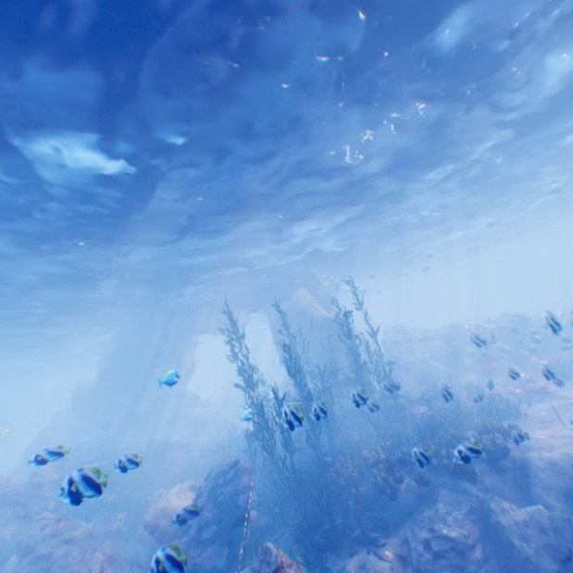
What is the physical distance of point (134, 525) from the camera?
12460 millimetres

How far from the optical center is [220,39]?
7038 millimetres

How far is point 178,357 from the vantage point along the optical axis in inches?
1185

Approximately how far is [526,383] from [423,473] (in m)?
11.2

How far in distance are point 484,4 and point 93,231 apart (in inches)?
614

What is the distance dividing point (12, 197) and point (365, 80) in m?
12.1

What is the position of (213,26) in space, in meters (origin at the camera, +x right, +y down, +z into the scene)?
(-1.64, -5.85, 6.74)

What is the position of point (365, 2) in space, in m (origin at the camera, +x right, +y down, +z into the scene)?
(1.87, -6.74, 7.08)

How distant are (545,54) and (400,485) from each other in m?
15.2

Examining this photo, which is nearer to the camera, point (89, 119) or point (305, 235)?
point (89, 119)

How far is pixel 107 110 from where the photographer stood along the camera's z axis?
7995mm

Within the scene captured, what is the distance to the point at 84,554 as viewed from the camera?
8193mm

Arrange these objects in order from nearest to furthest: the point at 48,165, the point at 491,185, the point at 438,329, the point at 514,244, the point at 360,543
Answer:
the point at 360,543
the point at 48,165
the point at 491,185
the point at 438,329
the point at 514,244

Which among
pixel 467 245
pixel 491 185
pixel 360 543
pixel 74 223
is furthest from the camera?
pixel 467 245

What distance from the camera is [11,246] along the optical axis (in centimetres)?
1264

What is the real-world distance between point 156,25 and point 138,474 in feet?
67.8

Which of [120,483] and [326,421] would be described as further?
[120,483]

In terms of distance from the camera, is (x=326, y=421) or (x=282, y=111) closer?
(x=282, y=111)

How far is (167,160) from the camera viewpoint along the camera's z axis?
1026 centimetres

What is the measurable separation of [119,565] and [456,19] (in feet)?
59.5

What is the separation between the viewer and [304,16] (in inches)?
277

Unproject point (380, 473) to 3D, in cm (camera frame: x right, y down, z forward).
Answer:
(304, 600, 942)

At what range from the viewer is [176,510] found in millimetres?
9413
